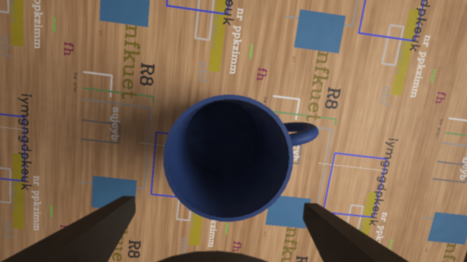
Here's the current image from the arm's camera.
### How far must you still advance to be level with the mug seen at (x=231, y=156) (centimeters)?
Close to 13.8 centimeters.

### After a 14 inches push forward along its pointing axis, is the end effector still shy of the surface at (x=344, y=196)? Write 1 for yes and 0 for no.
0

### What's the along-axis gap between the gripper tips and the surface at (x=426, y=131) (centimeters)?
15.4 centimeters.

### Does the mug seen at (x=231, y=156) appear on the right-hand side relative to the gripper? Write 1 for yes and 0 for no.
1

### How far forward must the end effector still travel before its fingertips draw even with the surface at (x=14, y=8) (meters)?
It's 0.138 meters.

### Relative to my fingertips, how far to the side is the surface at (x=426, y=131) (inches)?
Something like 9.6 inches to the right.

